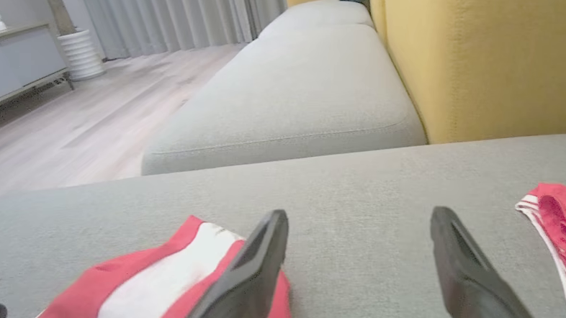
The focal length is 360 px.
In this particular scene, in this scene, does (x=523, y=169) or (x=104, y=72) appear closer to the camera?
(x=523, y=169)

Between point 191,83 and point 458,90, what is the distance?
2.362 meters

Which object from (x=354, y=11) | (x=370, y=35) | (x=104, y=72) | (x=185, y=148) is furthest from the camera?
(x=104, y=72)

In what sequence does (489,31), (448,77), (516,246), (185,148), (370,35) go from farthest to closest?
(370,35)
(185,148)
(448,77)
(489,31)
(516,246)

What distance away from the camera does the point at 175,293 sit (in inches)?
9.00

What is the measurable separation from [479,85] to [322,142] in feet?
0.930

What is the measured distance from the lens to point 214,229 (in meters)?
0.300

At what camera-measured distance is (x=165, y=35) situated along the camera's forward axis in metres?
4.007

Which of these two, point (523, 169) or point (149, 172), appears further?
point (149, 172)

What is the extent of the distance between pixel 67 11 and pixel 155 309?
3880mm

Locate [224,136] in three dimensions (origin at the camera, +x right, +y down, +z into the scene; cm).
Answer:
(-10.7, -4.1, 71.1)

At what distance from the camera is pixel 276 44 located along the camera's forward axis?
51.99 inches

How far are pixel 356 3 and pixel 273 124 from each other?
187.5 centimetres

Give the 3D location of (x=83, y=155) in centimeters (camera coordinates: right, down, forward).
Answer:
(-88.2, -0.8, 178.2)

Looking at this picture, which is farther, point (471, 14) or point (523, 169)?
point (471, 14)

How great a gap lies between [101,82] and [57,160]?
161.9cm

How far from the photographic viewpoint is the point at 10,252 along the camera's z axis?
0.429 metres

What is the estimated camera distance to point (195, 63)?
3.290 metres

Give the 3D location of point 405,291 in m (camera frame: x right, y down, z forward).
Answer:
(0.090, 0.099, 0.246)

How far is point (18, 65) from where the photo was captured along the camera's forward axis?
2715 mm

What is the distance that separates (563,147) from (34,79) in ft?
10.609

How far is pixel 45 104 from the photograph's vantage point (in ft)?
9.435

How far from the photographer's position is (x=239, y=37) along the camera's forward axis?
3868 millimetres
